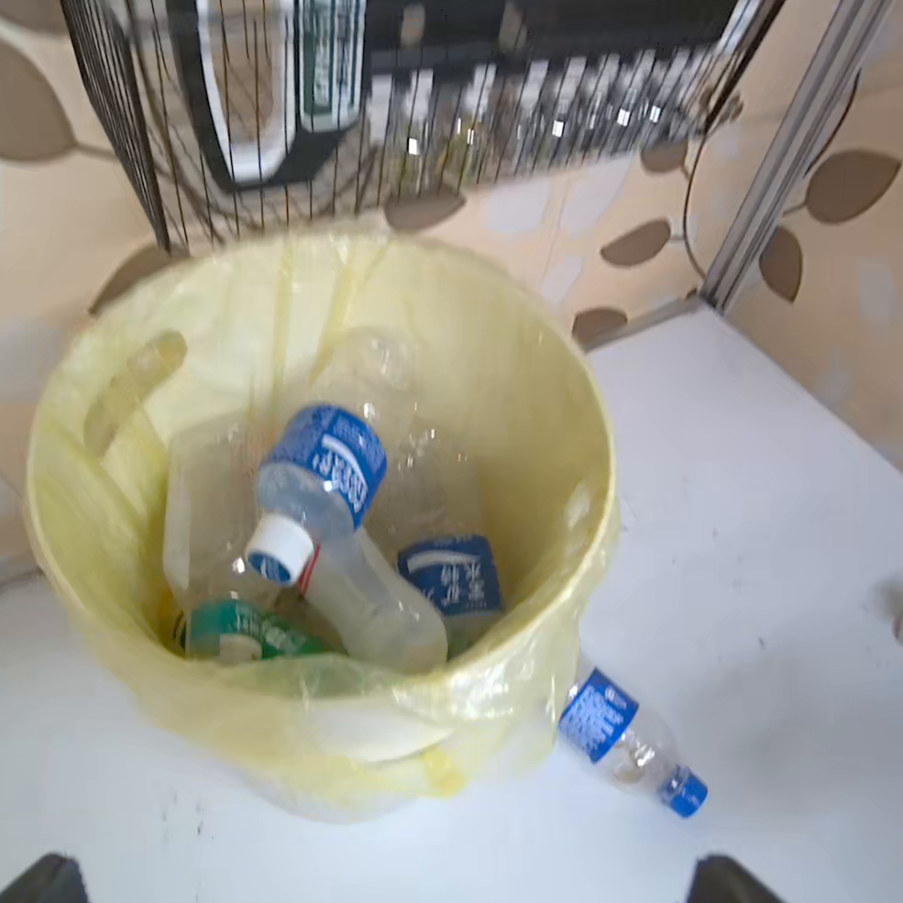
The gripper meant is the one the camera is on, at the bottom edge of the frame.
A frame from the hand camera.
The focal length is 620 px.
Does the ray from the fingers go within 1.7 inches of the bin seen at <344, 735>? No
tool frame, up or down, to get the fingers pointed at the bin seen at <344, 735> Down
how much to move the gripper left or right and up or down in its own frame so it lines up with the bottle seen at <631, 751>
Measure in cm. Right by 17.5 centimetres, down by 23.6 centimetres
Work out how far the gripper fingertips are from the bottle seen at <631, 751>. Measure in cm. 39.7 centimetres
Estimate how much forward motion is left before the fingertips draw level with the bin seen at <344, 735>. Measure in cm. 10.8 centimetres
